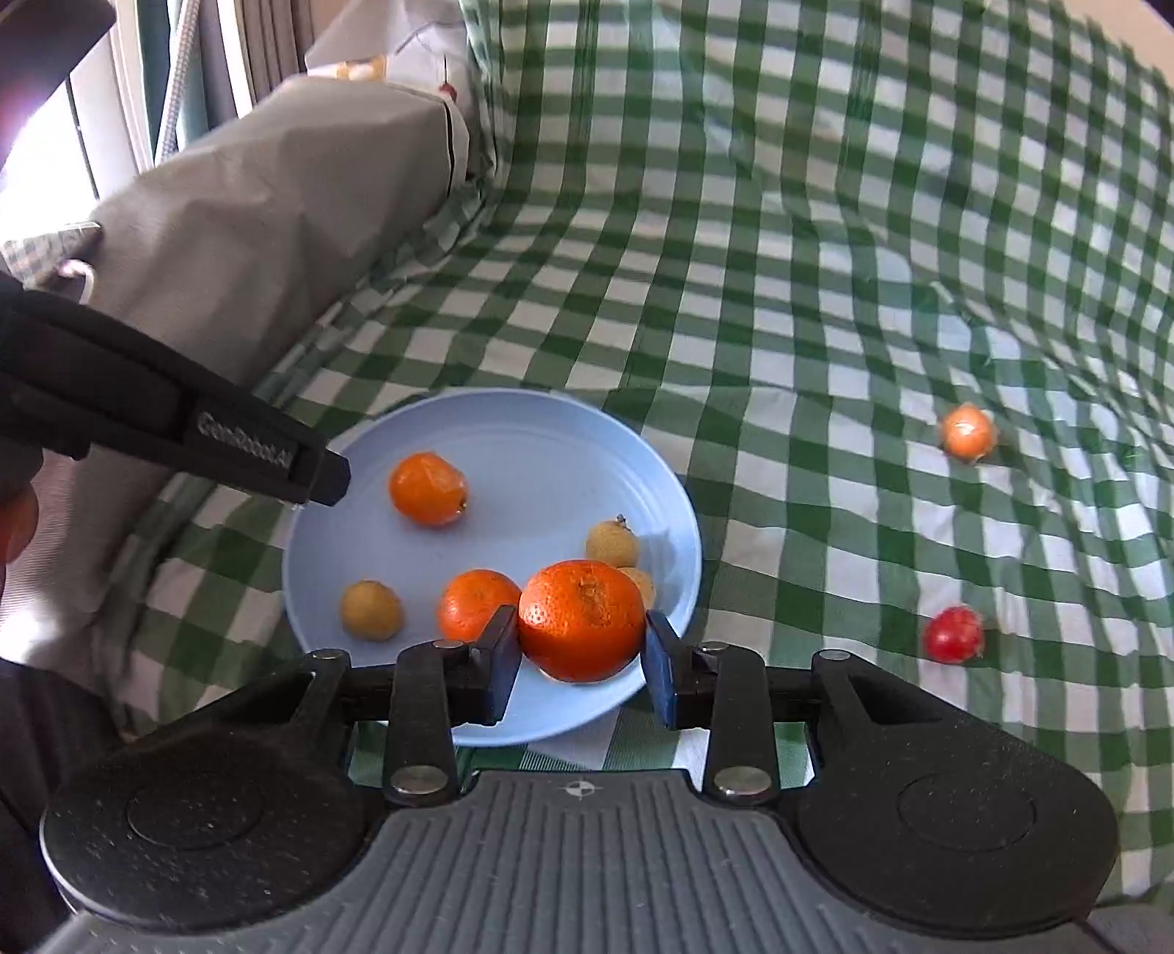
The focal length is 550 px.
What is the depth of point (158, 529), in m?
0.238
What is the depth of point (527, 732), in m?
0.196
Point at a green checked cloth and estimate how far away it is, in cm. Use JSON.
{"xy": [776, 233], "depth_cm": 47.0}
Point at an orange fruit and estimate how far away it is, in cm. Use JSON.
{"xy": [580, 614], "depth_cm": 12.7}
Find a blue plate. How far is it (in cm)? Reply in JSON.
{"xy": [548, 465], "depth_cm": 30.1}
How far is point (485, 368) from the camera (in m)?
0.365
